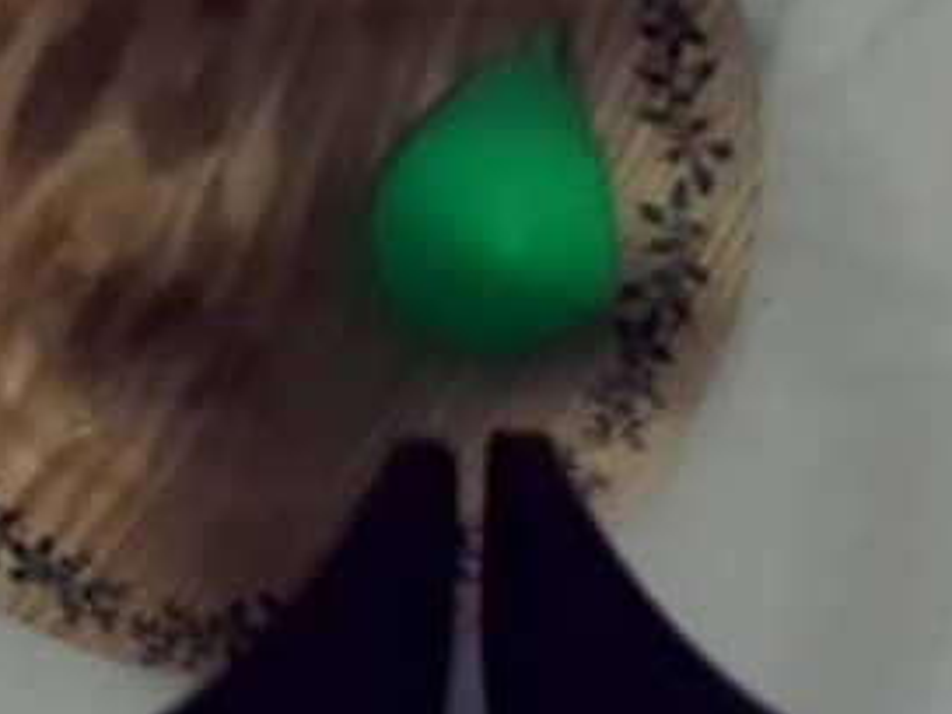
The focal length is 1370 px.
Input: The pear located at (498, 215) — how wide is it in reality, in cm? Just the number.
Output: 6.2
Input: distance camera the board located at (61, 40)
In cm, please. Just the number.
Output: 38.7
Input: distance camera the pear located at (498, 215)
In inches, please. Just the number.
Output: 12.9
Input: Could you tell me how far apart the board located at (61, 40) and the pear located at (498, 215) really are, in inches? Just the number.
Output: 6.0
